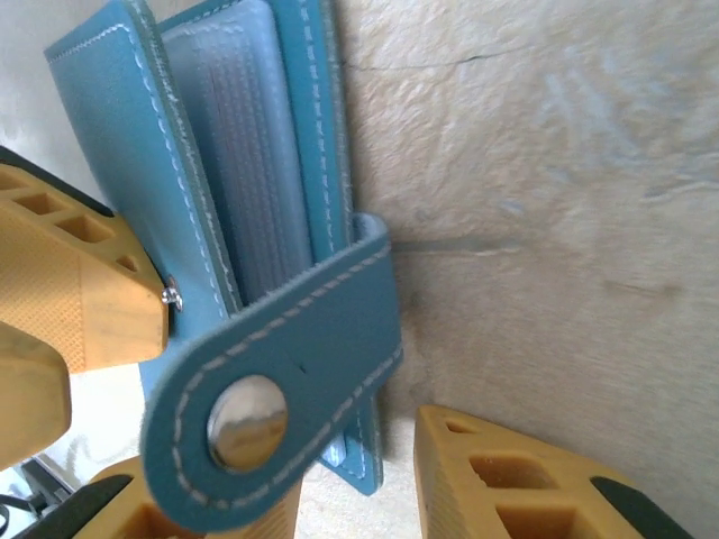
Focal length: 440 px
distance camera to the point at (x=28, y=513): 393 mm
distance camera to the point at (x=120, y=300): 96 mm
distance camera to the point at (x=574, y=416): 71 mm
